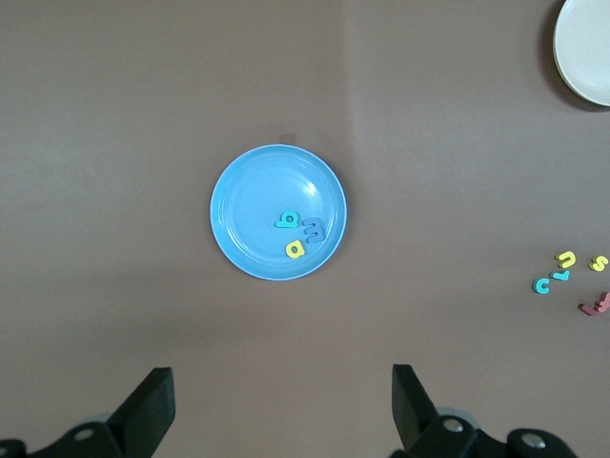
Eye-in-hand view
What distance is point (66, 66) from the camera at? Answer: 531 mm
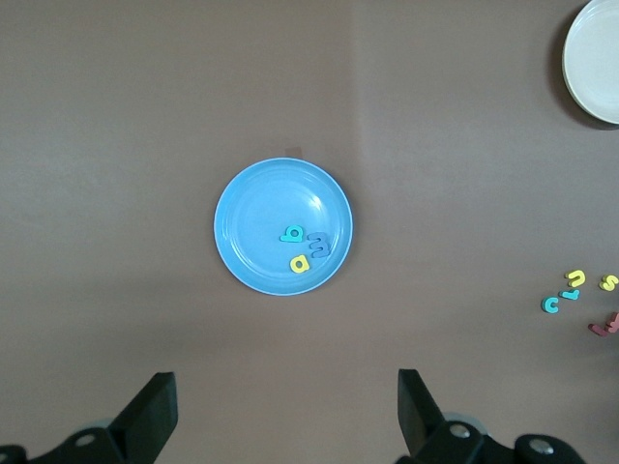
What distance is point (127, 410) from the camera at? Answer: 119 mm
